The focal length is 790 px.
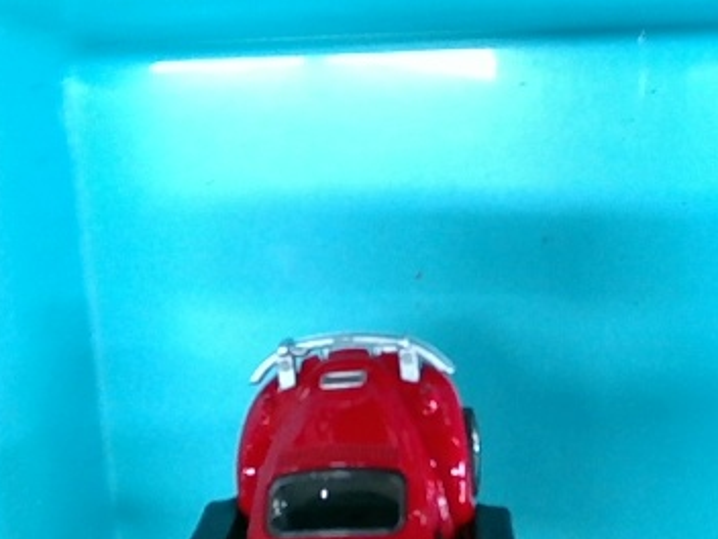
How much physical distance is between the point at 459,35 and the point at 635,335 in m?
0.109

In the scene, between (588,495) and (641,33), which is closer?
(641,33)

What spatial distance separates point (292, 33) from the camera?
8.95 inches

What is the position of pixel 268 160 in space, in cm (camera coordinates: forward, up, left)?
(24.3, 3.3, 2.7)

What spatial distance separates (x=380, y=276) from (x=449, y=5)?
8.6cm

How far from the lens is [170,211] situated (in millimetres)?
247

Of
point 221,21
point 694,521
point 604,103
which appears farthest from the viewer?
point 694,521

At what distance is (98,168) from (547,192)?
0.138 metres

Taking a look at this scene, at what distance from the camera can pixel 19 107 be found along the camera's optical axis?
0.712 feet

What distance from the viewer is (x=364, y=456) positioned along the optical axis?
137mm

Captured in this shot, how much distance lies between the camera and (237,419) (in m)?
0.256

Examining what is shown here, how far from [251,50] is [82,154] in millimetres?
61

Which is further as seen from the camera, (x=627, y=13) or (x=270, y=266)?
(x=270, y=266)

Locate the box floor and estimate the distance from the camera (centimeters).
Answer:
(614,303), 24.6 centimeters

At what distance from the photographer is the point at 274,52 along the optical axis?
0.778ft

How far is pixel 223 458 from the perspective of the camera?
25.8cm

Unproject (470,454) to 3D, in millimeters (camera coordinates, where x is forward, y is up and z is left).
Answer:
(154, -36, -22)

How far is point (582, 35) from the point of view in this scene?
0.755 feet
